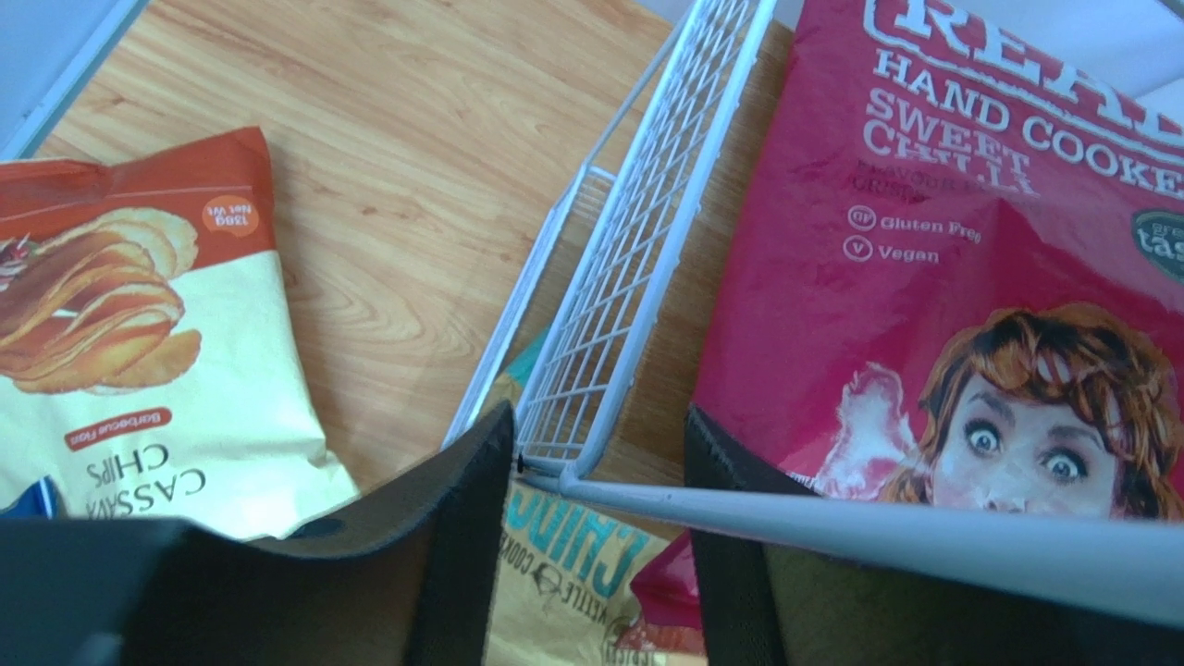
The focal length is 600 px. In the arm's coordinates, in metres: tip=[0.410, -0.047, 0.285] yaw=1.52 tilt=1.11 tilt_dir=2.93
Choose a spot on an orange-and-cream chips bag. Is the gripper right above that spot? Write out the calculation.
Orange-and-cream chips bag: at (158, 414)
Spot straight below the gripper: (469, 446)
Gap right in the image ≈ -0.157 m
Gap up in the image ≈ 0.009 m
Image right, in the arm's axes = (cos(yaw), sin(yaw)) = (cos(1.52), sin(1.52)) = (0.051, 0.999)
Image up, in the arm's axes = (-sin(yaw), cos(yaw)) = (-0.999, 0.051)
Move = gap right × image right + gap up × image up = -0.157 × (0.051, 0.999) + 0.009 × (-0.999, 0.051) = (-0.017, -0.156) m
Goal = tip + move = (0.410, -0.047) + (-0.017, -0.156) = (0.393, -0.203) m
Length of the move = √((-0.017)² + (-0.156)²) = 0.157 m
Lined up (within 0.02 m)? 0.157 ≥ 0.02, so no
